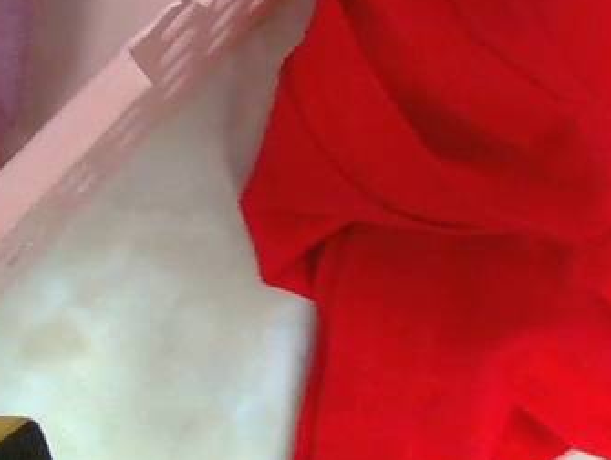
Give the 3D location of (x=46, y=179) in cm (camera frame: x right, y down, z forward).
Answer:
(-3.3, -0.7, 9.9)

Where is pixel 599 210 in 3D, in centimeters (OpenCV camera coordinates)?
(7.5, -0.5, 17.5)

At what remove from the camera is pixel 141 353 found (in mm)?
176

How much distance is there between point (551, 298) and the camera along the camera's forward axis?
171mm

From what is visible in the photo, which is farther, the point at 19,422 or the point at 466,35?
the point at 466,35

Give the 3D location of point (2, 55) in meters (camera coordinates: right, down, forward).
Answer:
(-0.064, -0.037, 0.160)

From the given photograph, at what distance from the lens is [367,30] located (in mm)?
173

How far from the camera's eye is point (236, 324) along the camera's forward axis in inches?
7.08

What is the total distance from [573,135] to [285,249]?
0.082 m

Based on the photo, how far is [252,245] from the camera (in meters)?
0.182

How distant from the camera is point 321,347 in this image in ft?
0.570

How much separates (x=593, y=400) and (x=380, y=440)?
0.058 m

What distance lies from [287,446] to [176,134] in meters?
0.081

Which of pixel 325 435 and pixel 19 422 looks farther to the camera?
pixel 325 435

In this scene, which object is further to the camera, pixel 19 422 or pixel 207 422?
pixel 207 422

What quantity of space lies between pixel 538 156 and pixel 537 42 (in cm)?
3.2

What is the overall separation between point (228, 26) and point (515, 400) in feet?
0.361

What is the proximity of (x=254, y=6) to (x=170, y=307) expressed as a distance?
73mm

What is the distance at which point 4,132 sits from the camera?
0.539 ft

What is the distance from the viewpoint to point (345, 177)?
0.152 metres

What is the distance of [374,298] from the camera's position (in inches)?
6.67
